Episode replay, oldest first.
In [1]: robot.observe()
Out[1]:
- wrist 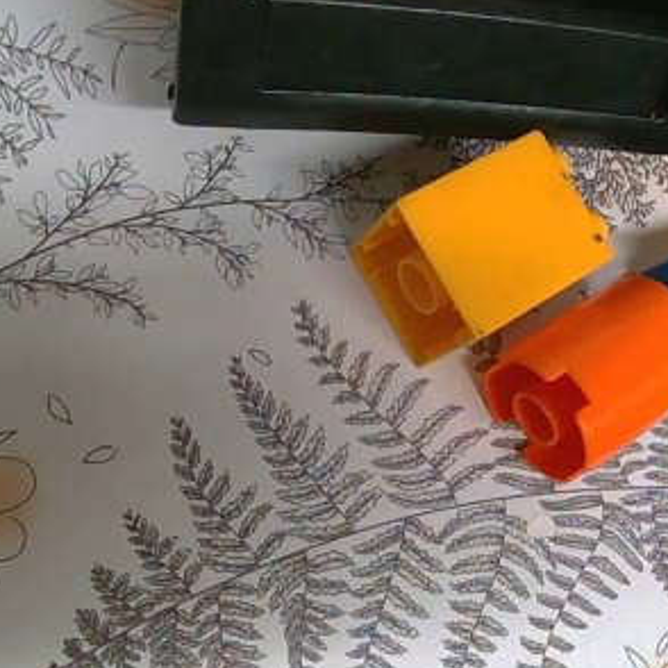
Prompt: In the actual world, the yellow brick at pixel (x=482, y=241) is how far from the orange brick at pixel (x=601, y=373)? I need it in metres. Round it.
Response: 0.04 m

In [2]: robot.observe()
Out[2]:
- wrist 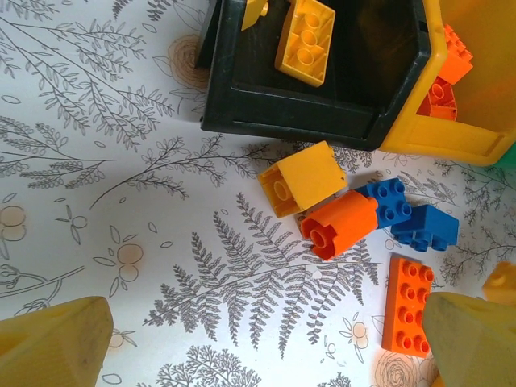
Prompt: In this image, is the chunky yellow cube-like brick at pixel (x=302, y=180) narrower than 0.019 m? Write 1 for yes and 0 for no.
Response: 0

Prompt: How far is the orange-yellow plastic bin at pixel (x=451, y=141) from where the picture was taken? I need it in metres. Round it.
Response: 0.23 m

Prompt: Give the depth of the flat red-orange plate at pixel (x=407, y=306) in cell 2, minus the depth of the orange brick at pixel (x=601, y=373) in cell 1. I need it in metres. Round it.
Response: 0.04 m

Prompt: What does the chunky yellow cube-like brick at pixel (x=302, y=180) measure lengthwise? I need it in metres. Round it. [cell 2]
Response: 0.05 m

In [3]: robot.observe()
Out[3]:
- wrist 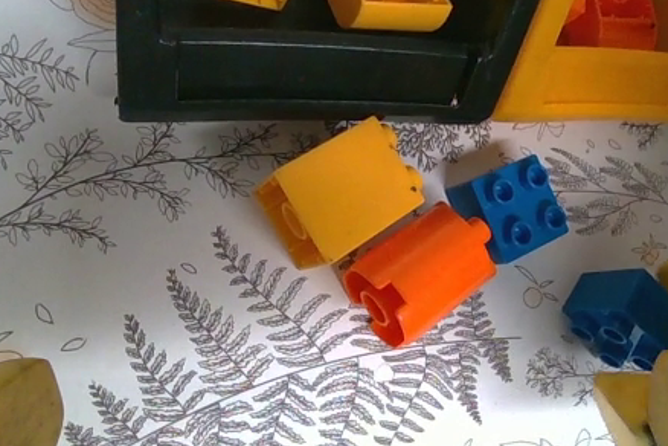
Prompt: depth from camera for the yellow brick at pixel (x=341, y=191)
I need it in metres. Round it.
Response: 0.18 m

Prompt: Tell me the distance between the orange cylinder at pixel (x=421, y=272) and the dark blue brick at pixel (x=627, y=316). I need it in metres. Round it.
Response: 0.08 m

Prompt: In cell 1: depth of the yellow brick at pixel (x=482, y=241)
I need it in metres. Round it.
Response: 0.18 m

